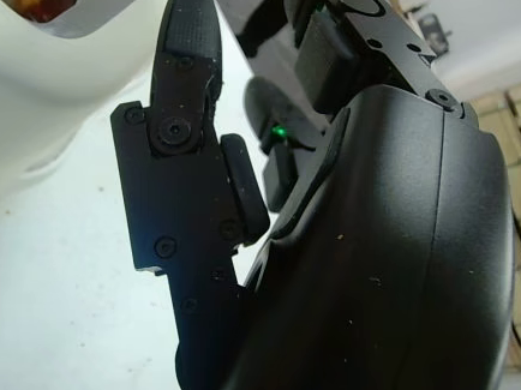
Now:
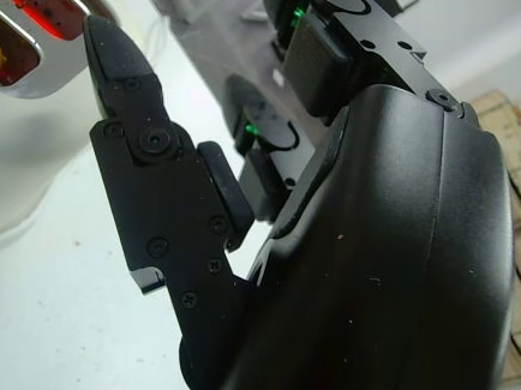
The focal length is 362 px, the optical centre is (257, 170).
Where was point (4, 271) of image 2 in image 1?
[31, 208]
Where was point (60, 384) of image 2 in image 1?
[77, 317]
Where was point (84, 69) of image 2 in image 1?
[120, 12]
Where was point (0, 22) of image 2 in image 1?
out of view
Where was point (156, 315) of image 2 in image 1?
hidden
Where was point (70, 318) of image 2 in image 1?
[90, 258]
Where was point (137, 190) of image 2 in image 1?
moved
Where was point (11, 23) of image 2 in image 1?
out of view
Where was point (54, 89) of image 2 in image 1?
[90, 30]
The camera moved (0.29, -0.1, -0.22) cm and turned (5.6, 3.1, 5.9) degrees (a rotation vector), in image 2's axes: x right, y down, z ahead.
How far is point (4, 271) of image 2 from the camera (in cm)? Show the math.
Same point in image 1: (31, 208)
Lens distortion: small
Corrected for the turn = (31, 208) rotated by (-5.6, -3.1, -5.9) degrees = (6, 272)
Disparity in x = 6 - 4 = 2 px, too small to triangulate
Depth ≈ 23.5 cm
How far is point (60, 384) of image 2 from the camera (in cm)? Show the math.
Same point in image 1: (77, 317)
Lens distortion: small
Corrected for the turn = (77, 317) rotated by (-5.6, -3.1, -5.9) degrees = (62, 386)
Disparity in x = 62 - 60 = 2 px, too small to triangulate
Depth ≈ 23.0 cm
